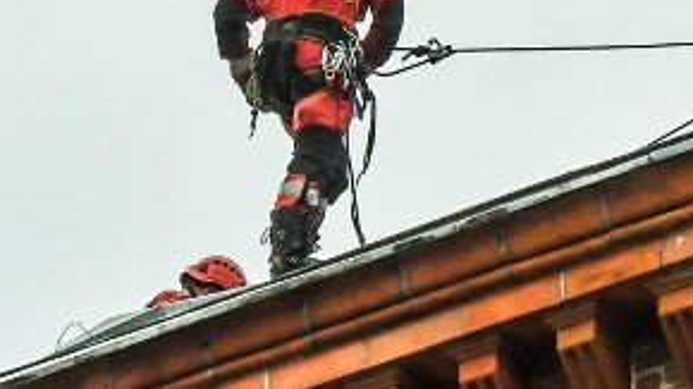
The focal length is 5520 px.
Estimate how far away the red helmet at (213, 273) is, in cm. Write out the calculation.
Opposite edges: (178, 280), (243, 268)
True span ≈ 32.2 cm
Apparent span = √((243 - 178)² + (280 - 268)²) = 66 px
Distance from the camera = focal length · true span / apparent span = 5520 · 32.2 / 66 = 2693.1 cm
